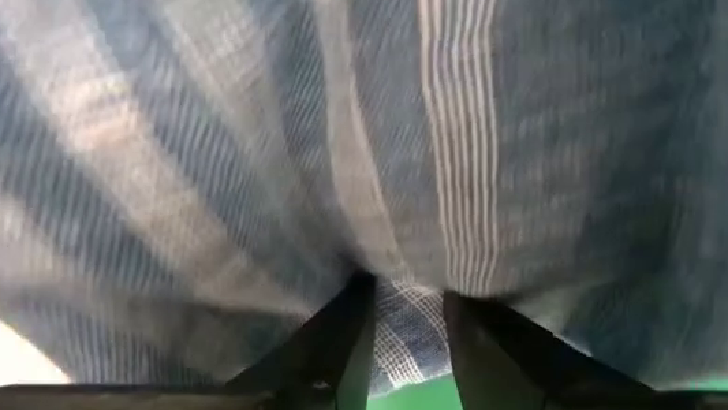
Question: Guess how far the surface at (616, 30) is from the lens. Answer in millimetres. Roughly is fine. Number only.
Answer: 78

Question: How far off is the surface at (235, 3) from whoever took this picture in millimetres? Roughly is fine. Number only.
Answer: 83

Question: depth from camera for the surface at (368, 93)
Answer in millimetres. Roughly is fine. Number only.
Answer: 89

